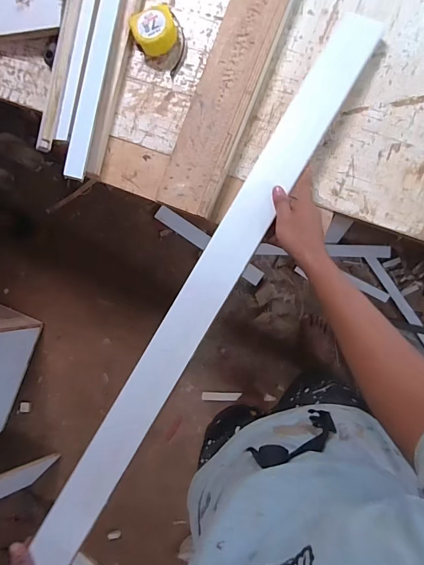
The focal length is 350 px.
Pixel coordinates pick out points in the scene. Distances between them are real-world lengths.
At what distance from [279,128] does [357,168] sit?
0.15 metres

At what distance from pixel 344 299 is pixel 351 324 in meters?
0.03

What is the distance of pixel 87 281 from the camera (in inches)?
70.26

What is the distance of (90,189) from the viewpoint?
1705 mm

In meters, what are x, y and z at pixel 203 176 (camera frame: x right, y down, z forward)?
(-0.015, -0.190, 0.619)

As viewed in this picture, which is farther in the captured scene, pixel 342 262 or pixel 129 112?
pixel 342 262

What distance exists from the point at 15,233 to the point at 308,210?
1710mm

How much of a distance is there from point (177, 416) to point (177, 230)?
32.74 inches

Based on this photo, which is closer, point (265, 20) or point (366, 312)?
point (366, 312)

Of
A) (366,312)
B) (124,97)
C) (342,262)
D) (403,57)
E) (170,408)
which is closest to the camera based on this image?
(366,312)

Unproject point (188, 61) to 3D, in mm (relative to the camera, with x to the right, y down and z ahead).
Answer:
(-43, -412, 642)

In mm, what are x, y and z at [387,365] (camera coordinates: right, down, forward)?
(217, 103, 431)

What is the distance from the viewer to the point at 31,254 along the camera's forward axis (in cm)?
179.5

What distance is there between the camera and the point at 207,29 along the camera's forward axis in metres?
0.64

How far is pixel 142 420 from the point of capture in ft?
1.86

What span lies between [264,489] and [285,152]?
473mm

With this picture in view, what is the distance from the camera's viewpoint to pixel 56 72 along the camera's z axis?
624mm

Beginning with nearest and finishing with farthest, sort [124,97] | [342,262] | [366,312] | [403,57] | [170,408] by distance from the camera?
[366,312], [403,57], [124,97], [342,262], [170,408]

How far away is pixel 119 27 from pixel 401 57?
1.651 feet

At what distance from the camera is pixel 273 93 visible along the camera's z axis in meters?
0.61

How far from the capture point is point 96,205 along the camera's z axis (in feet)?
5.60

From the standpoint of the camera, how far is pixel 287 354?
1469 mm

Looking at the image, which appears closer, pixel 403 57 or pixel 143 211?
pixel 403 57
